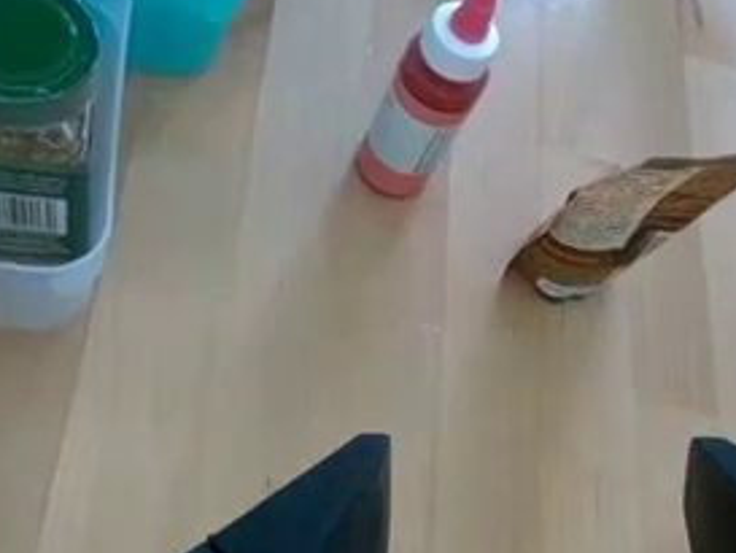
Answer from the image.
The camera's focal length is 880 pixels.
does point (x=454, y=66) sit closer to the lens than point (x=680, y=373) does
yes
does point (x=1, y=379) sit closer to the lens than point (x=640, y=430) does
yes
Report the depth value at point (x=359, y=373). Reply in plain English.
Its depth is about 36.0 cm.
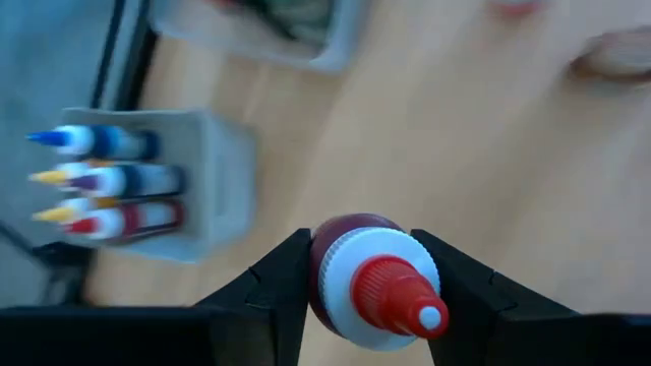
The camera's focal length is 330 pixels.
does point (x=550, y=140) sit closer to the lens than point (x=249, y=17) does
yes
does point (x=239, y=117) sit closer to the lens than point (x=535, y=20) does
no
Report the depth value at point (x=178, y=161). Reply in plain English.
Its depth is about 38.2 cm.
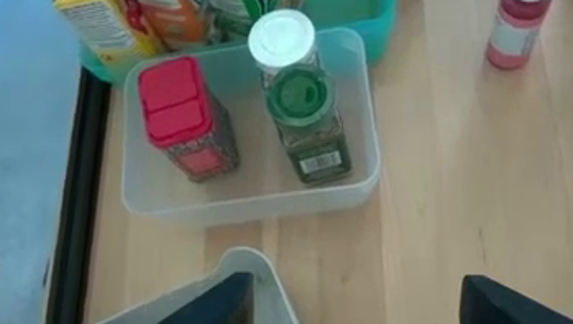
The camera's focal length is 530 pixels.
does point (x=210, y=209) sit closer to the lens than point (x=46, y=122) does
yes
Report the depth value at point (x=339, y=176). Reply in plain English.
Its depth is about 41.8 cm.
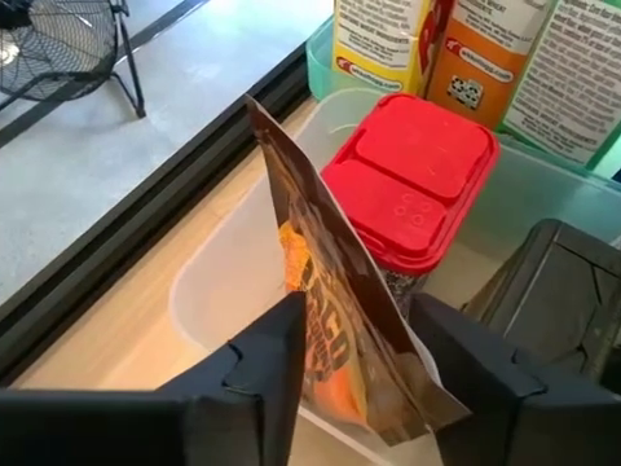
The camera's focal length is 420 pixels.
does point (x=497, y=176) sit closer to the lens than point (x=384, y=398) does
no
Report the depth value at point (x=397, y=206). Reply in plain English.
Its depth is about 13.1 cm.
